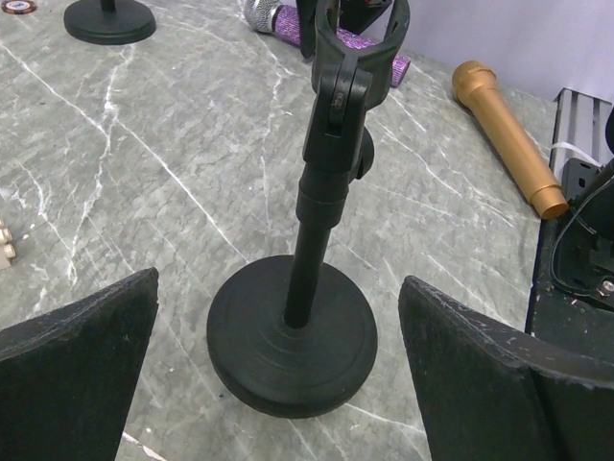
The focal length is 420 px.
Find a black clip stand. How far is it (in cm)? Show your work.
Pixel: (107, 21)
Opposite edges: (64, 22), (154, 22)
Size in pixels = 154 − 64 = 90 px
Actual size ≈ 10.6 cm
Distance = focal length × actual size ÷ size in pixels = 420 × 10.6 ÷ 90 = 49.5 cm
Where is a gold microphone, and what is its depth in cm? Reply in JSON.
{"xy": [477, 93], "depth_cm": 48.1}
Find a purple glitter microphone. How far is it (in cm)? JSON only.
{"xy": [266, 21], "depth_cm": 55.4}
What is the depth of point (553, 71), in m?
0.582
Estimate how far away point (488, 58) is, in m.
0.601
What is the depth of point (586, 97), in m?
0.581
